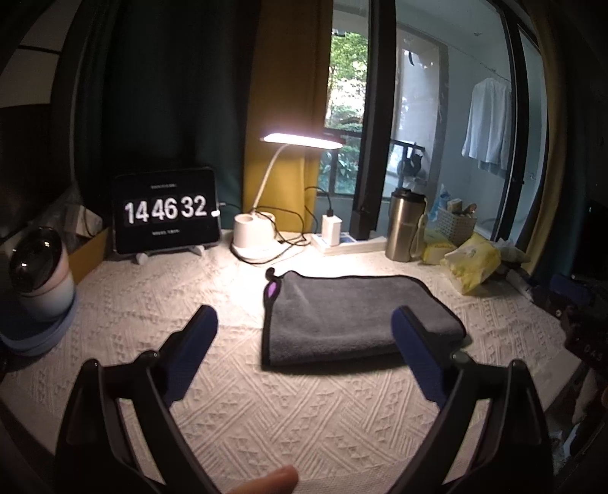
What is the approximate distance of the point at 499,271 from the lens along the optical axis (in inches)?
17.57

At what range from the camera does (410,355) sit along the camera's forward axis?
0.086 meters

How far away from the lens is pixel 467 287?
0.385 metres

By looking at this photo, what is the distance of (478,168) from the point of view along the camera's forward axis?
187.4 cm

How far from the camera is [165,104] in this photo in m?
0.386

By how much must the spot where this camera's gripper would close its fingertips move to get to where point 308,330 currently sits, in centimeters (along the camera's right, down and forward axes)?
(0.8, 7.5, 16.2)

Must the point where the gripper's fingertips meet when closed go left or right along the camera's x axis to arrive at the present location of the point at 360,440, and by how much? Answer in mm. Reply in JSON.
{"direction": "right", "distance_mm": 57}

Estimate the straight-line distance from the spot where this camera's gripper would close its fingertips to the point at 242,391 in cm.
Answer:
15.8

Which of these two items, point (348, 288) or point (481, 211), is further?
point (481, 211)

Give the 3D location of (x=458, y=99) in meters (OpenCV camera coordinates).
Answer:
(1.600, -1.506, 1.630)

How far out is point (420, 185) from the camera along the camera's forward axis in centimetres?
215.5

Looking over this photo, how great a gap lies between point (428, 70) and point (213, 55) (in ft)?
8.443

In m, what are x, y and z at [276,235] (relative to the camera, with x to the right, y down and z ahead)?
(-0.062, -0.027, 0.552)

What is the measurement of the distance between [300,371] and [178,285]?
0.255m

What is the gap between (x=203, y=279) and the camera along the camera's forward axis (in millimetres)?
387

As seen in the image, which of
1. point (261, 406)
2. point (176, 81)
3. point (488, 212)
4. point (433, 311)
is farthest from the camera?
point (488, 212)

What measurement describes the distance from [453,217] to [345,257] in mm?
332

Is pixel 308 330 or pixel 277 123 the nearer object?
pixel 308 330

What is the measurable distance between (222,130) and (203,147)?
0.192 feet

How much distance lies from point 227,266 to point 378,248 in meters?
0.364

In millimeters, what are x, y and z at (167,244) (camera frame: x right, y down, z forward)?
(-291, -5, 441)

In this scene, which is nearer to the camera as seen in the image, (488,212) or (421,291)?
(421,291)

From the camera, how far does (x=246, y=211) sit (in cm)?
55.3

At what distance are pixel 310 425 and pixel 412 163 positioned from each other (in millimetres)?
2522

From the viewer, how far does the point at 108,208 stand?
1.467ft

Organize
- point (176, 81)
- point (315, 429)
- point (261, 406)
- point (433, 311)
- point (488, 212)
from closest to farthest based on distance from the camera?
point (315, 429) < point (261, 406) < point (433, 311) < point (176, 81) < point (488, 212)

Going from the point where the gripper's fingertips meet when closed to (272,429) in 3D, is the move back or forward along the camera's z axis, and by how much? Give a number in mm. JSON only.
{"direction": "forward", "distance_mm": 42}
